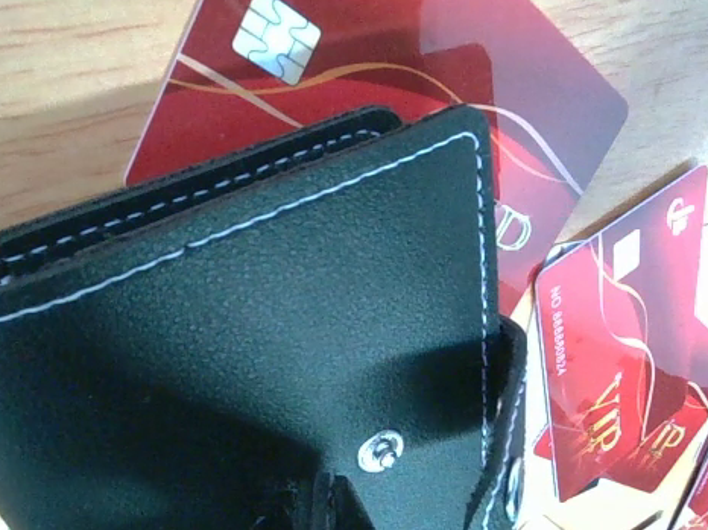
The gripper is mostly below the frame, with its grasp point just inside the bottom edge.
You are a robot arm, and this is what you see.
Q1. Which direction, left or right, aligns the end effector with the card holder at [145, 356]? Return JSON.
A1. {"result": "left"}

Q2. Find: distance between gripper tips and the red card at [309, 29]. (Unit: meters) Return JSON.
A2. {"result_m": 0.07}

